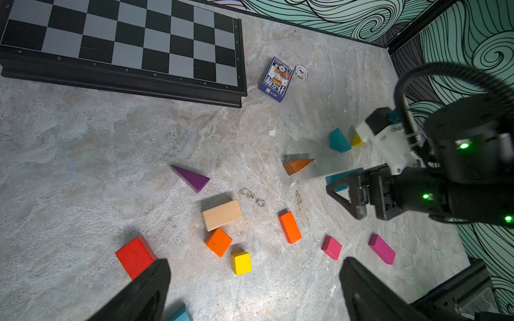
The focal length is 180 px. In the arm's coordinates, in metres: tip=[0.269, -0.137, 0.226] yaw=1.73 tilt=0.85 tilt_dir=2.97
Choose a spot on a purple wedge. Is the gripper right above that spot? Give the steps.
Purple wedge: at (192, 177)
Going straight down, the gripper lands at: (209, 241)
Error right in the picture ~ -0.034 m
Error up in the picture ~ 0.086 m
Picture right, in the arm's axes = (cos(yaw), sin(yaw)) = (cos(1.73), sin(1.73)) = (-0.159, 0.987)
Picture up, in the arm's axes = (-sin(yaw), cos(yaw)) = (-0.987, -0.159)
Move = error right * picture right + error up * picture up = -0.034 * (-0.159, 0.987) + 0.086 * (-0.987, -0.159) = (-0.079, -0.047) m
Goal = tip + move = (0.269, -0.137) + (-0.079, -0.047) = (0.190, -0.184) m
Distance to move = sqrt((-0.079)**2 + (-0.047)**2) = 0.092 m
Lined up (within 0.02 m)? 0.092 >= 0.02, so no
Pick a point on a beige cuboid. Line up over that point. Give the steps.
Beige cuboid: at (222, 214)
Going straight down, the gripper lands at: (209, 241)
Error right in the picture ~ 0.016 m
Error up in the picture ~ 0.035 m
Picture right, in the arm's axes = (cos(yaw), sin(yaw)) = (cos(1.73), sin(1.73)) = (-0.159, 0.987)
Picture up, in the arm's axes = (-sin(yaw), cos(yaw)) = (-0.987, -0.159)
Move = error right * picture right + error up * picture up = 0.016 * (-0.159, 0.987) + 0.035 * (-0.987, -0.159) = (-0.037, 0.010) m
Goal = tip + move = (0.269, -0.137) + (-0.037, 0.010) = (0.232, -0.127) m
Distance to move = sqrt((-0.037)**2 + 0.010**2) = 0.038 m
Lined up to begin with (within 0.02 m)? 0.038 >= 0.02, so no
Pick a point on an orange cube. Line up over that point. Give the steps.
Orange cube: at (218, 242)
Going straight down, the gripper lands at: (209, 241)
Error right in the picture ~ 0.013 m
Error up in the picture ~ -0.002 m
Picture right, in the arm's axes = (cos(yaw), sin(yaw)) = (cos(1.73), sin(1.73)) = (-0.159, 0.987)
Picture up, in the arm's axes = (-sin(yaw), cos(yaw)) = (-0.987, -0.159)
Move = error right * picture right + error up * picture up = 0.013 * (-0.159, 0.987) + (-0.002) * (-0.987, -0.159) = (0.000, 0.013) m
Goal = tip + move = (0.269, -0.137) + (0.000, 0.013) = (0.269, -0.124) m
Distance to move = sqrt(0.000**2 + 0.013**2) = 0.013 m
Lined up to begin with (within 0.02 m)? 0.013 < 0.02, so yes
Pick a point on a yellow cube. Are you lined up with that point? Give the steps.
Yellow cube: at (241, 262)
Going straight down, the gripper lands at: (209, 241)
Error right in the picture ~ 0.050 m
Error up in the picture ~ -0.030 m
Picture right, in the arm's axes = (cos(yaw), sin(yaw)) = (cos(1.73), sin(1.73)) = (-0.159, 0.987)
Picture up, in the arm's axes = (-sin(yaw), cos(yaw)) = (-0.987, -0.159)
Move = error right * picture right + error up * picture up = 0.050 * (-0.159, 0.987) + (-0.030) * (-0.987, -0.159) = (0.022, 0.054) m
Goal = tip + move = (0.269, -0.137) + (0.022, 0.054) = (0.291, -0.083) m
Distance to move = sqrt(0.022**2 + 0.054**2) = 0.058 m
Lined up (within 0.02 m)? 0.058 >= 0.02, so no
